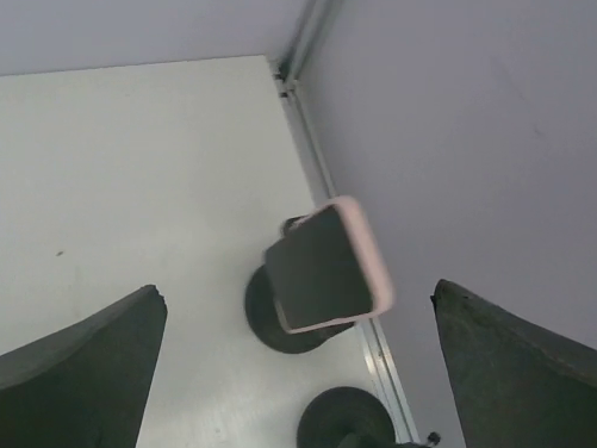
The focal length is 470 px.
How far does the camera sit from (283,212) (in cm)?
57.5

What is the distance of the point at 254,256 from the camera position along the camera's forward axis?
1.792ft

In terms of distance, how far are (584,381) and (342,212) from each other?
8.33 inches

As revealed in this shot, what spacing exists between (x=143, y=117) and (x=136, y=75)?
5.8 cm

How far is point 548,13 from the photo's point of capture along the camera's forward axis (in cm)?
30.1

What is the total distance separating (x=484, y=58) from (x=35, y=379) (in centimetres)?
37.0

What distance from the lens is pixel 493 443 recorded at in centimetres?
10.2

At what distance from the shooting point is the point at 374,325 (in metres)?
0.576

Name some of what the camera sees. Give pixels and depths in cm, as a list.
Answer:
- phone stand [260, 323]: 51.4 cm

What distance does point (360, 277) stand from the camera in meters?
0.273

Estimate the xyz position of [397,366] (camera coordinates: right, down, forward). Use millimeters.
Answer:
(123, 177, 571)

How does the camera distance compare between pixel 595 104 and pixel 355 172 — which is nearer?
pixel 595 104

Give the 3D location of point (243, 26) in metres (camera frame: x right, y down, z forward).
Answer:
(-0.068, -0.244, 0.580)

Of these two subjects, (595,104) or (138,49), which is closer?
(595,104)

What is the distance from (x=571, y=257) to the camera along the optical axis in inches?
12.74

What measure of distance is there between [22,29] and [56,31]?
0.032 meters

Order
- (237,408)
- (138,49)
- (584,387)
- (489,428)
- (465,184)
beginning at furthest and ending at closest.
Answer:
(138,49) > (237,408) > (465,184) > (489,428) > (584,387)

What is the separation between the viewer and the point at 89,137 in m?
0.536
